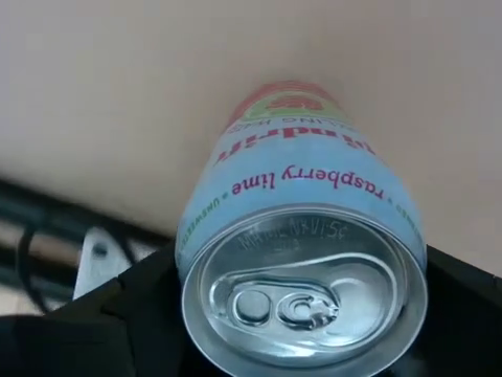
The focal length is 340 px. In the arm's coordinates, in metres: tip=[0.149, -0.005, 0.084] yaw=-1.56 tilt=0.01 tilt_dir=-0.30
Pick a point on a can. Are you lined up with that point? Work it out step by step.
Can: pixel (300, 251)
Where the gripper would land: (295, 251)
Gap right in the image ≈ -0.002 m
Gap up in the image ≈ 0.018 m
Image right, in the arm's axes = (cos(yaw), sin(yaw)) = (cos(-1.56), sin(-1.56)) = (0.011, -1.000)
Image up, in the arm's axes = (-sin(yaw), cos(yaw)) = (1.000, 0.011)
Move = gap right · image right + gap up · image up = -0.002 · (0.011, -1.000) + 0.018 · (1.000, 0.011) = (0.018, 0.002) m
Goal = tip + move = (0.149, -0.005) + (0.018, 0.002) = (0.167, -0.003) m
Distance to move = √(0.018² + 0.002²) = 0.018 m
Lined up (within 0.02 m)? 0.018 < 0.02, so yes
